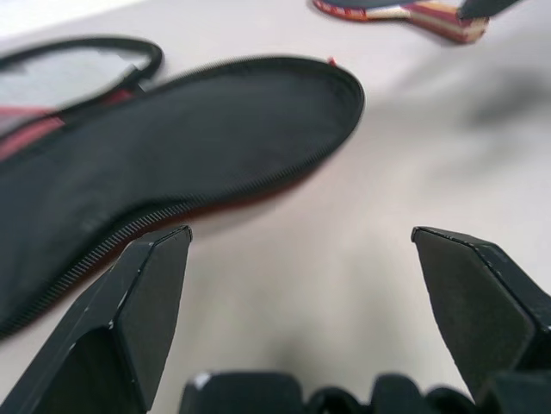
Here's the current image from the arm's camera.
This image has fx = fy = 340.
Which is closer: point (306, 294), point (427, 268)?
point (427, 268)
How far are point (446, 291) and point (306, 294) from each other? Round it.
0.06 metres
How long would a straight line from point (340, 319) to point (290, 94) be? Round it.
0.17 metres
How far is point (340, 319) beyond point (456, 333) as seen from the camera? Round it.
0.05 metres
